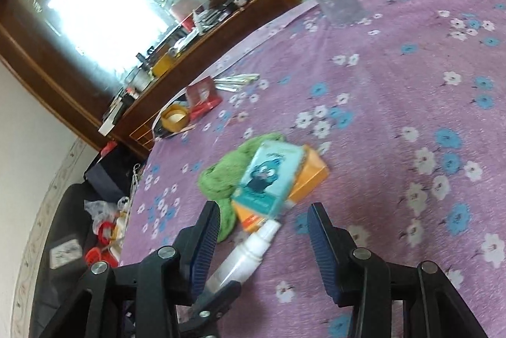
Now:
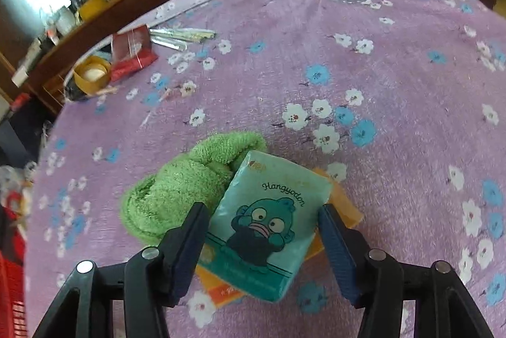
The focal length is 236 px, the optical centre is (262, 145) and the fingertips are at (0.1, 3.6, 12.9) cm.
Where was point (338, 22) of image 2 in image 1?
[338, 46]
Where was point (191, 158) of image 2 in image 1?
[237, 150]
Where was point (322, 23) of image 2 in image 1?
[326, 51]
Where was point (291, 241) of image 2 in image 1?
[277, 179]
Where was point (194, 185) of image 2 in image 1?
[237, 162]
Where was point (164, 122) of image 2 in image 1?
[228, 140]
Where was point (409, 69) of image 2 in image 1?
[383, 66]
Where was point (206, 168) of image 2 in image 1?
[246, 154]
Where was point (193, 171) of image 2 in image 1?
[237, 155]
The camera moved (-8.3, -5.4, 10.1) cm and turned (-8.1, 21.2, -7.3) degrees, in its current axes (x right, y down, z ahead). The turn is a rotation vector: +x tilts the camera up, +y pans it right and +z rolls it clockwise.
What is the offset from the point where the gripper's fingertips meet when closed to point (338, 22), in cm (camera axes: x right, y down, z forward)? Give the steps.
In image 1: (338, 46)
Lens distortion: large, but it mostly cancels out here
Without the rotation = (338, 46) rotated by (8.1, -21.2, 7.3) degrees = (264, 16)
Shift in x = 264 - 338 = -74 px
Pixels from centre = 264 - 262 = 2 px
Depth = (focal length * move right - pixels from centre * move ahead) / shift = (236 * (-8.3) - 2 * 10.1) / (-74) = (-1958.8 - 20.2) / (-74) = -1979 / (-74) = 26.7 cm
Right of the camera ~ 10.0 cm
Down from the camera ~ -16.0 cm
From the fingertips = (right, down, depth) - fingertips = (10.0, -16.0, 26.7) - (0.1, 3.6, 12.9) = (9.9, -19.6, 13.8) cm
Would closing now pinch that exact spot? no
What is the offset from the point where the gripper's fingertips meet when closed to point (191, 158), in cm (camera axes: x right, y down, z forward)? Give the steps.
In image 1: (237, 150)
Lens distortion: small
Without the rotation = (237, 150) rotated by (8.1, -21.2, 7.3) degrees = (142, 105)
Shift in y = 105 - 158 = -53 px
Pixels from centre = 105 - 145 = -40 px
Depth = (focal length * move down - pixels from centre * move ahead) / shift = (236 * (-5.4) - (-40) * 10.1) / (-53) = (-1274.4 - (-404)) / (-53) = -870.4 / (-53) = 16.4 cm
Right of the camera = (x - centre x) * depth / focal length = (191 - 262) * 16.4 / 236 = -4.9 cm
Down from the camera = (y - centre y) * depth / focal length = (158 - 145) * 16.4 / 236 = 0.9 cm
From the fingertips = (right, down, depth) - fingertips = (-4.9, 0.9, 16.4) - (0.1, 3.6, 12.9) = (-5.0, -2.7, 3.5) cm
Would closing now pinch that exact spot? no
